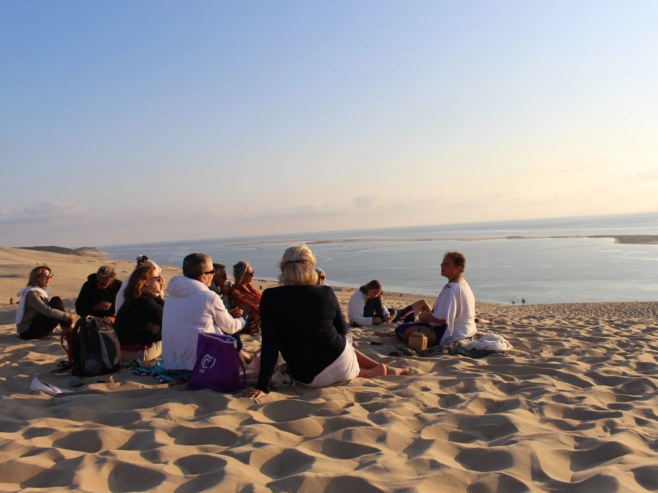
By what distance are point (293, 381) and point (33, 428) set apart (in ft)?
6.27

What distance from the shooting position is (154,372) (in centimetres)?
439

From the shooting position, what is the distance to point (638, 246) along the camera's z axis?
137ft

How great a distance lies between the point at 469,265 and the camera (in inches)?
1242

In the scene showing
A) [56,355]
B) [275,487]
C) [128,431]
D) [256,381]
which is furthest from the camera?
[56,355]

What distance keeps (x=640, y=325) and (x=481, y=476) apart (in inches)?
289

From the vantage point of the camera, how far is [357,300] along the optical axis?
811 centimetres

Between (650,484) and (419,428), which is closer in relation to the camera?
(650,484)

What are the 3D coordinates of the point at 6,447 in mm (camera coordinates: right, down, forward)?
(-1786, 1119, 2527)

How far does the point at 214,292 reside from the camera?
4.35m

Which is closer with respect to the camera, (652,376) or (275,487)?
(275,487)

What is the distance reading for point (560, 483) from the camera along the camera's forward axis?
222 cm

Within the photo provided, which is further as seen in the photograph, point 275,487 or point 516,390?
point 516,390

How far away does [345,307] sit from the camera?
12194mm

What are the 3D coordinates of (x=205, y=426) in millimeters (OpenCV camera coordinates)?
(-801, 1176, 2938)

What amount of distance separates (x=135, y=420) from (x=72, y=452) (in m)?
0.58

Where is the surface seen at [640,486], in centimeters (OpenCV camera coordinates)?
(153, 118, 215)

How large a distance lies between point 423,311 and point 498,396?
132 inches

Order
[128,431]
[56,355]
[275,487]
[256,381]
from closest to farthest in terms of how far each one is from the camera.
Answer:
1. [275,487]
2. [128,431]
3. [256,381]
4. [56,355]

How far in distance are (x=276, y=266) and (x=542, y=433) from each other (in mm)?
2368

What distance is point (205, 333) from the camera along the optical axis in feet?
13.5

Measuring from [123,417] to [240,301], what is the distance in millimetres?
3971

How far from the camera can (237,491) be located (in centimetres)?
213
